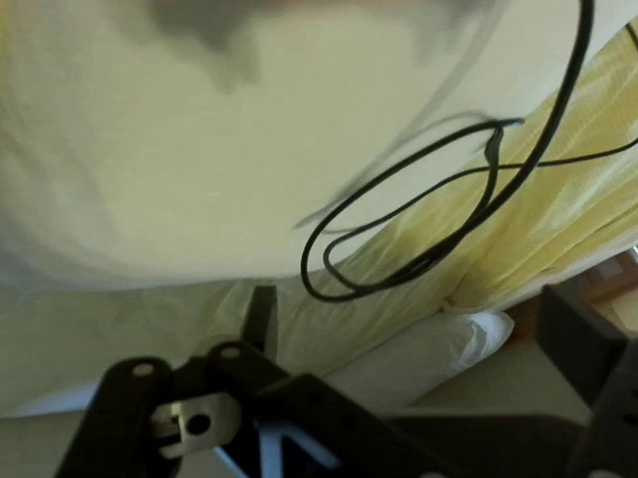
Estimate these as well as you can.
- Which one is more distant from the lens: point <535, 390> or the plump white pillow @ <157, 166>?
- Point <535, 390>.
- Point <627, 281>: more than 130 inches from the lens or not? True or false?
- False.
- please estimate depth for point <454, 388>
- 65.4 inches.
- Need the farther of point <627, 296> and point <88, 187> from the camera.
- Point <627, 296>.
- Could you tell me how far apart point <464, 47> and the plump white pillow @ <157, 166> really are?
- 7.1 inches.
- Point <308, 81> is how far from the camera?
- 9.8 inches.
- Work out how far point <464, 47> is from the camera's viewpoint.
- 10.2 inches.
